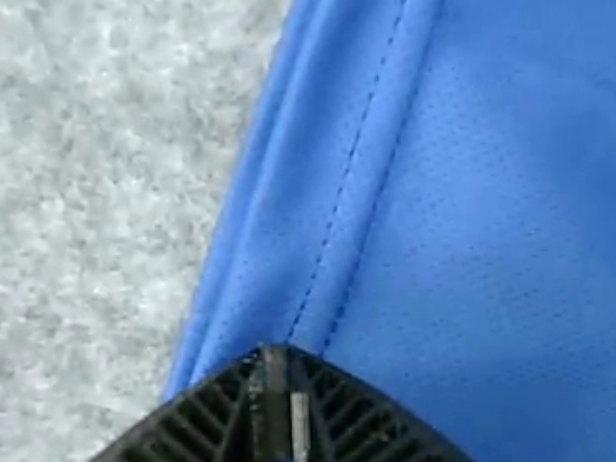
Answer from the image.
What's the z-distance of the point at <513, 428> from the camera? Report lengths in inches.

5 in

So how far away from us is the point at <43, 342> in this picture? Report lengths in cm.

12 cm

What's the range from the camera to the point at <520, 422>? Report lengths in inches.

5 in

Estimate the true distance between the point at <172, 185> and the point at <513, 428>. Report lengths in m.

0.07 m

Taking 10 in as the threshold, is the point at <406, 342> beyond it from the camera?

no

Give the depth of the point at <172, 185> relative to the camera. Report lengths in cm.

12 cm

